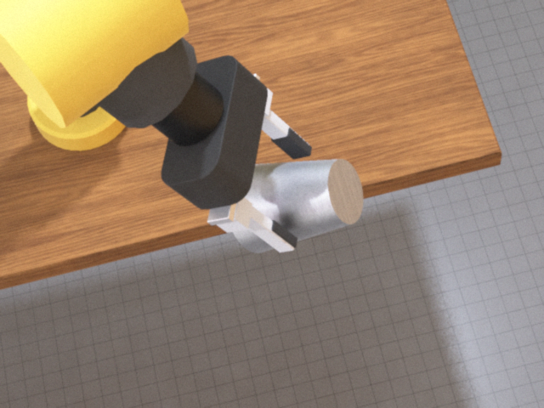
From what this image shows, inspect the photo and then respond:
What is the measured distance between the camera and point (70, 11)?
2.170 ft

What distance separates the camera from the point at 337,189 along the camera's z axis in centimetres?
83.6

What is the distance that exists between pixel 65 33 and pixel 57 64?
0.018m

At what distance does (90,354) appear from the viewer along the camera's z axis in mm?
2131

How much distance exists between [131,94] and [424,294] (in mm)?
1470

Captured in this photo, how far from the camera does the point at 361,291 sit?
213.2 cm

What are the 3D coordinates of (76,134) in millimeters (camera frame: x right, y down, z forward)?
(-214, -76, 1291)

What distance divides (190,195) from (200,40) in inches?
24.42

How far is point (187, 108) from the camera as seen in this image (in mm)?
748

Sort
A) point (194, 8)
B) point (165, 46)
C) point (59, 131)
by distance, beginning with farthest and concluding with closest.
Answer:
1. point (194, 8)
2. point (59, 131)
3. point (165, 46)

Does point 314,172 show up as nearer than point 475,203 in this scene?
Yes

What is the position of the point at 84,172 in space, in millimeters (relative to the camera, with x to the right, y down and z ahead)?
(-208, -35, 1309)

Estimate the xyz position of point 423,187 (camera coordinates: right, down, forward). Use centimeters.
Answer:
(28.4, -3.1, 221.1)

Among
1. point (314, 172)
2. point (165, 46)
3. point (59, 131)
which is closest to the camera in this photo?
point (165, 46)

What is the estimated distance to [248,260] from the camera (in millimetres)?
2180

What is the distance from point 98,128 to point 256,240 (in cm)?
47.5

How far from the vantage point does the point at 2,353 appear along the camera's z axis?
2.148 m

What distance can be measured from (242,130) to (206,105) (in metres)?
0.036

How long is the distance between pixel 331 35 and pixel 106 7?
2.342ft

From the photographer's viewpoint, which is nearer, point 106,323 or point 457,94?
point 457,94

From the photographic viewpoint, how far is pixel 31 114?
1311 mm

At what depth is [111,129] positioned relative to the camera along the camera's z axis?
4.280 ft

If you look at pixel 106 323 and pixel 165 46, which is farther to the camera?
pixel 106 323
